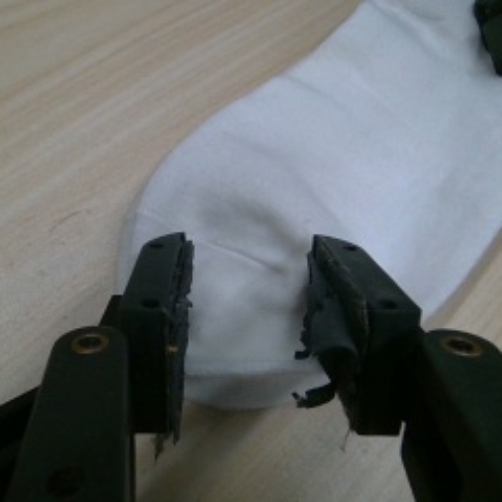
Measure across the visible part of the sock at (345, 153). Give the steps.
True size ≈ 8.4 cm
Opposite edges: (285, 74), (451, 292)
Size in the image = sqrt((451 - 285)^2 + (292 - 74)^2) = 274 px
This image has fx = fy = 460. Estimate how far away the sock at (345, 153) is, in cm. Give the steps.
Depth = focal length * true size / size in the image = 460 * 8.4 / 274 = 14.1 cm
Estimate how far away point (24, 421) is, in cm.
6.5
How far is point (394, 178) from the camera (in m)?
0.133
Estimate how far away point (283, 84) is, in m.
0.144
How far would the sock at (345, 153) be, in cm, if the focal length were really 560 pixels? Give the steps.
Depth = focal length * true size / size in the image = 560 * 8.4 / 274 = 17.2 cm
